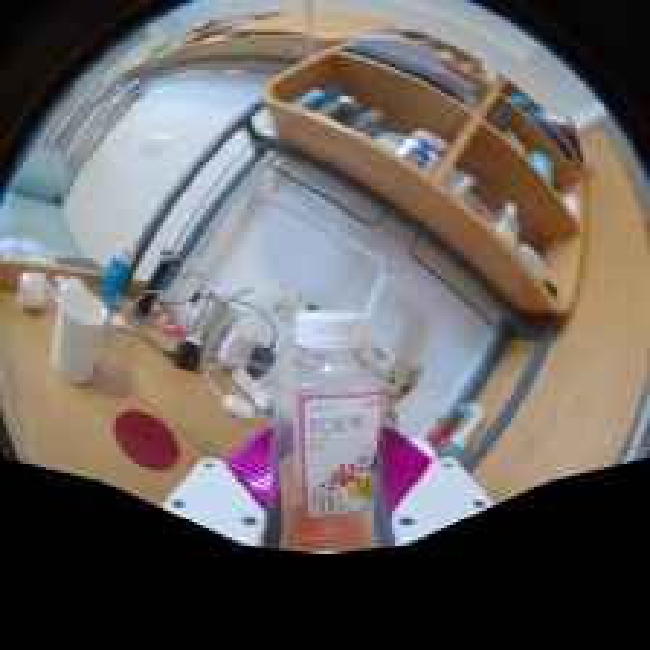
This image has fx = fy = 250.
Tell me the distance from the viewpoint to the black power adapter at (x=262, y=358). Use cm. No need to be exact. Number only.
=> 51
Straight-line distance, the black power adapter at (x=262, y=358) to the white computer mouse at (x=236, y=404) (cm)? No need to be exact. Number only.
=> 13
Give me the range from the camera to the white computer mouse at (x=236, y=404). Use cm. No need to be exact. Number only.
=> 40
